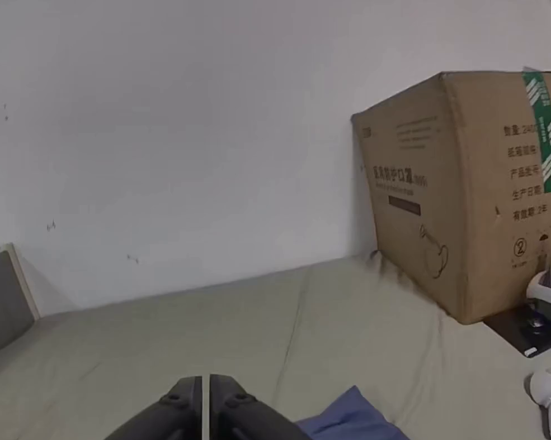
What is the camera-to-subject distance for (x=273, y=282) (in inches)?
41.52

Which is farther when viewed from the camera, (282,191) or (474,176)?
(282,191)

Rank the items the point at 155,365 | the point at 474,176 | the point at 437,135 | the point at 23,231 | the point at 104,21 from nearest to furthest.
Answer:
the point at 474,176
the point at 437,135
the point at 155,365
the point at 104,21
the point at 23,231

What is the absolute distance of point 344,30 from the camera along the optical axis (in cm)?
105.6

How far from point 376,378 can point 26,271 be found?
1.444 meters

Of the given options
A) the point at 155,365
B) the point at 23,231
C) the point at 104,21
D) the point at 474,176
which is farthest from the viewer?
the point at 23,231

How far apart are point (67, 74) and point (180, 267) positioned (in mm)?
918

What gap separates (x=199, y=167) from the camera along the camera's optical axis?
1.103m

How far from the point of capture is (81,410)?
0.483 meters

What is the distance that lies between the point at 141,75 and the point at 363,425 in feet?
3.999

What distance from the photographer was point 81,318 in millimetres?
1018

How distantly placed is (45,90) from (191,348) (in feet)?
3.827

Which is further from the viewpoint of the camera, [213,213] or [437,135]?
[213,213]

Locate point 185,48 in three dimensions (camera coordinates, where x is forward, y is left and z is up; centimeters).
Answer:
(102.8, 29.4, 63.5)

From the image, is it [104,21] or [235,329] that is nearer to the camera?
[235,329]

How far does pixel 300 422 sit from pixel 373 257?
755 mm

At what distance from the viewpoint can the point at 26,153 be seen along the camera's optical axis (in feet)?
3.386

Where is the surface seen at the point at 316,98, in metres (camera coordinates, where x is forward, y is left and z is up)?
(1.092, -0.160, 0.431)

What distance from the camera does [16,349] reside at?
79.9 centimetres

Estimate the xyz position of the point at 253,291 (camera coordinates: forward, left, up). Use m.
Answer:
(1.004, 0.067, -0.231)

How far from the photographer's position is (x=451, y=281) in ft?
2.104

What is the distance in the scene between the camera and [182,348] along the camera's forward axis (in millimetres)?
710

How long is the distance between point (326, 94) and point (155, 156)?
2.155ft
